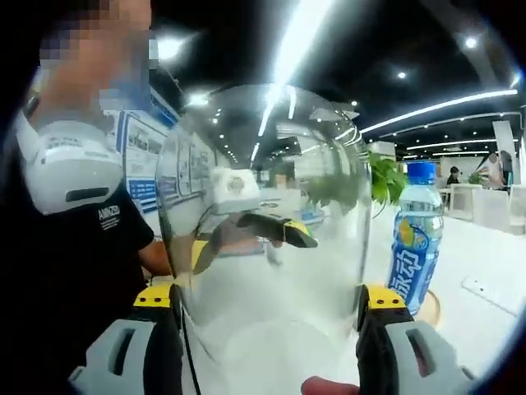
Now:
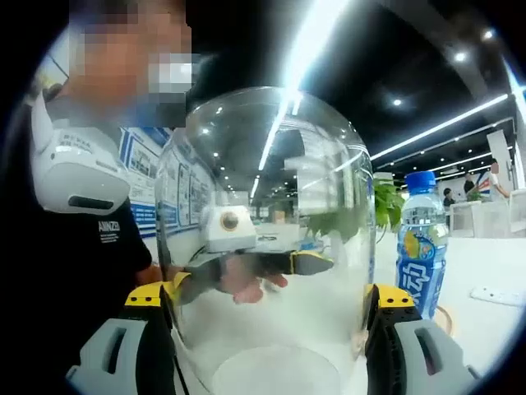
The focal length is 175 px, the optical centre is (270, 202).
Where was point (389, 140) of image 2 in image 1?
[391, 111]
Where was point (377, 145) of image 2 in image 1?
[379, 114]
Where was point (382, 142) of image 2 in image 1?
[384, 112]
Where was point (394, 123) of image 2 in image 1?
[397, 95]
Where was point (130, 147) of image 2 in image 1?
[126, 125]
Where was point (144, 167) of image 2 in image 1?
[142, 142]
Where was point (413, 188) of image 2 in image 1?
[413, 177]
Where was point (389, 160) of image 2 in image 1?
[391, 131]
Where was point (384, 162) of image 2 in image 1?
[386, 132]
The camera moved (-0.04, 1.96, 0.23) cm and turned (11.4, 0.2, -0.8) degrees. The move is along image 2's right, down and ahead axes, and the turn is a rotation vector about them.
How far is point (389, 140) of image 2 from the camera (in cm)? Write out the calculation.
Match in image 1: (391, 111)
Lens distortion: too large to triangulate
Estimated depth ≈ 325.5 cm
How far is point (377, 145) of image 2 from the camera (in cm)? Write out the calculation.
Match in image 1: (379, 114)
Lens distortion: too large to triangulate
Estimated depth ≈ 359.0 cm
